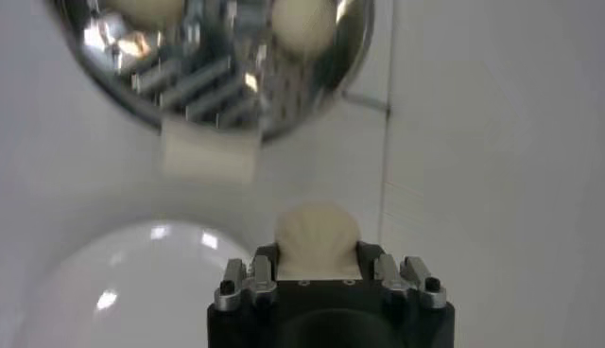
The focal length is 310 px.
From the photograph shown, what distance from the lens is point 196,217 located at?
17.63 inches

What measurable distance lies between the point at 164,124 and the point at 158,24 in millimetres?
115

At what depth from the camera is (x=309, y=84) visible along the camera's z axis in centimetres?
36.2

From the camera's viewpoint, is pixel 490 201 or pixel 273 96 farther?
pixel 490 201

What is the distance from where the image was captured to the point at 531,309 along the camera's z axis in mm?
704

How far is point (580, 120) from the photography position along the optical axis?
815 mm

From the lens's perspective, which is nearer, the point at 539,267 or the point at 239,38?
the point at 239,38

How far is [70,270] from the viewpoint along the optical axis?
1.228 ft

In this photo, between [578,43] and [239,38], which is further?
[578,43]

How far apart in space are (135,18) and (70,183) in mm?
232

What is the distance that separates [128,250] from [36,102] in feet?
0.71

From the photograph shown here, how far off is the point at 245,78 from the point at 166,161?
13.1 cm

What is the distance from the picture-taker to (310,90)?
1.177ft

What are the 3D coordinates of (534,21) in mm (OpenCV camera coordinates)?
(571, -394, 767)

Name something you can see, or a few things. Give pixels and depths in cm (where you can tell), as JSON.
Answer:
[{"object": "white side handle", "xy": [210, 151], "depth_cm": 27.4}, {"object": "bun", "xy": [317, 236]}]

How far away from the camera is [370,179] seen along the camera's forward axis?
0.56 m

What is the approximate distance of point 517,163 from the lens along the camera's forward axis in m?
0.71

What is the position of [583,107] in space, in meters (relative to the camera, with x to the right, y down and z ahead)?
(0.744, -0.193, 0.823)
